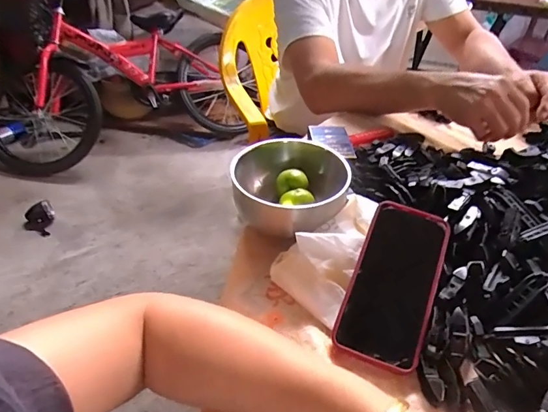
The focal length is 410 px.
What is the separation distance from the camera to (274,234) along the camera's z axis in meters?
0.437

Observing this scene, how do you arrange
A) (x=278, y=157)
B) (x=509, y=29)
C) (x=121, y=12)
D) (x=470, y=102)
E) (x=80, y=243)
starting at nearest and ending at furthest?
1. (x=278, y=157)
2. (x=470, y=102)
3. (x=80, y=243)
4. (x=121, y=12)
5. (x=509, y=29)

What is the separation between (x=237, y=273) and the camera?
0.425 metres

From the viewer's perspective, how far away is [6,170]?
5.149 ft

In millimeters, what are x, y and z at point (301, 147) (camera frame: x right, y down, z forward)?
(34, -68, 487)

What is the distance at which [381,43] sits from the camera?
0.894 metres

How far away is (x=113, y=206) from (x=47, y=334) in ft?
4.428

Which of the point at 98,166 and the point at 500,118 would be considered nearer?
the point at 500,118

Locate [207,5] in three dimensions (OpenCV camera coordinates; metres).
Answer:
(-0.262, -0.810, 1.732)

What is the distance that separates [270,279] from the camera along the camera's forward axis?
1.356 feet

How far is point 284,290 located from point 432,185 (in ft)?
0.661

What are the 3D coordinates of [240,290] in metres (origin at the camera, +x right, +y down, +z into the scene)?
(-0.032, 0.083, 0.407)

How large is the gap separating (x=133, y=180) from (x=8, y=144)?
1.564ft

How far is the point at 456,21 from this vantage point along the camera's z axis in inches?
34.73

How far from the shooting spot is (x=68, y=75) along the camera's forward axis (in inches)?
61.36

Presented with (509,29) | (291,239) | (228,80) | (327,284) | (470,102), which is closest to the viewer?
(327,284)

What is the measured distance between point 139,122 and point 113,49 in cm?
30.5

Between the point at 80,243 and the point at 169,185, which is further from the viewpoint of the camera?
the point at 169,185

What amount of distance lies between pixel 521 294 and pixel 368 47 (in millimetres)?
675

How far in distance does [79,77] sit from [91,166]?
0.321m

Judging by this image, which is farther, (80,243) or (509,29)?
(509,29)

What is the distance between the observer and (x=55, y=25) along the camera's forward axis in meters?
1.486

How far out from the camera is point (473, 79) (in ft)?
1.848
